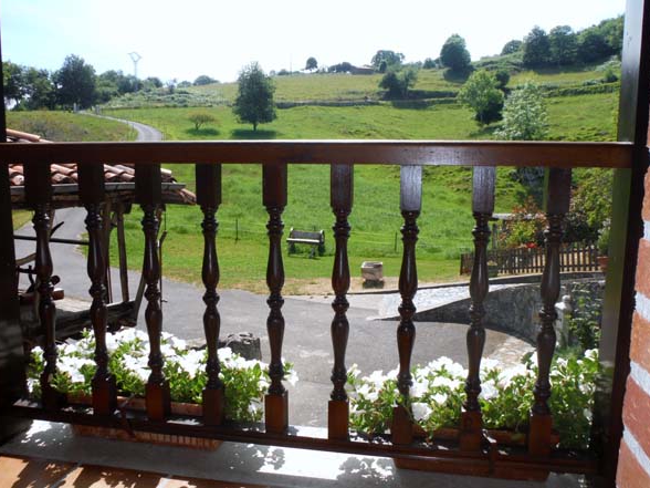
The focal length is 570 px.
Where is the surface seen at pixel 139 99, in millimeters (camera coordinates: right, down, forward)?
(-4671, -3654, 14328)

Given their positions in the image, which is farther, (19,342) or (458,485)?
(19,342)

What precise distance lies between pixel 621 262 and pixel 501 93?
2021 cm

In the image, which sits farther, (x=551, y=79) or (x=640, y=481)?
(x=551, y=79)

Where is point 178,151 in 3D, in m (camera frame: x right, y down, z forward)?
(-0.31, -0.20, 1.20)

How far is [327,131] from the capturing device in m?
17.5

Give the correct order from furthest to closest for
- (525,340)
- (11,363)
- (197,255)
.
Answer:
(197,255) → (525,340) → (11,363)

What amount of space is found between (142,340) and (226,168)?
18328 millimetres

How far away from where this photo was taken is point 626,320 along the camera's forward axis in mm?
1061

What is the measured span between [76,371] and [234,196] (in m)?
16.6

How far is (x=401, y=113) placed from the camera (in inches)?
811

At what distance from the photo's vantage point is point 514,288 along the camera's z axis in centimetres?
1075

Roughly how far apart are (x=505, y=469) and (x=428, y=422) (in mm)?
186

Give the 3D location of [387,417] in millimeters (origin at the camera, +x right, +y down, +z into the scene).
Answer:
(141, 391, 1280)

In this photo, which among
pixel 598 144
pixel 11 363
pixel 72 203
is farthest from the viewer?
pixel 72 203

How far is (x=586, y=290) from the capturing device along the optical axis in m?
8.08

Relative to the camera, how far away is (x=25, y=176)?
137cm

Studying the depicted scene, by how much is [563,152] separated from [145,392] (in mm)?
1090

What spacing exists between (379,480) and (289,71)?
2120cm

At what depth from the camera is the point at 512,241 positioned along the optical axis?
12586mm

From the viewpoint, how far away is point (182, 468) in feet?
4.28

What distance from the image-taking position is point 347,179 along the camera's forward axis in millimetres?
1175

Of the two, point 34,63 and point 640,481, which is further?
point 34,63
